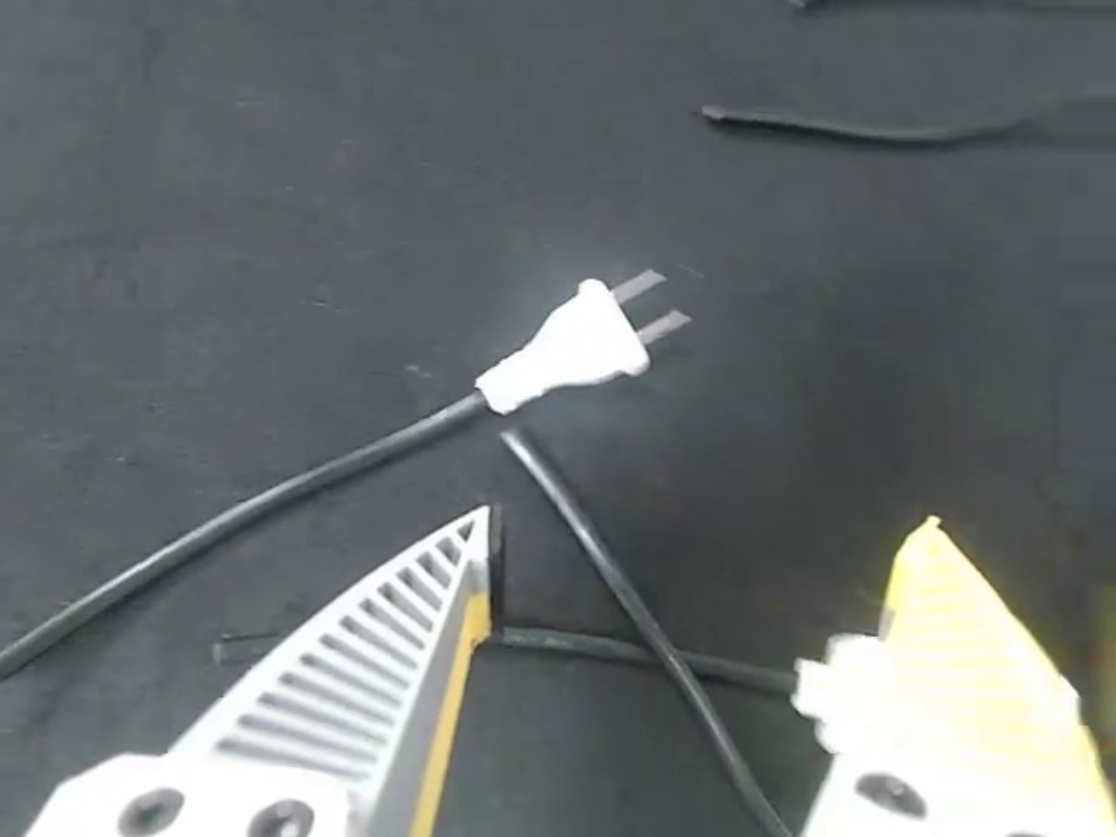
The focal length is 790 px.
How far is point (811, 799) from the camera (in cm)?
18.7
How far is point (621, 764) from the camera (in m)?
0.184
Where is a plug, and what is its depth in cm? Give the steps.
Position in the image: (586, 344)
Opposite edges: (551, 313), (611, 378)
Apparent size = √((611 − 551)² + (378 − 313)²) = 88 px
True size ≈ 2.3 cm
Depth = focal length × true size ÷ apparent size = 790 × 2.3 ÷ 88 = 20.6 cm
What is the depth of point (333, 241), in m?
0.207
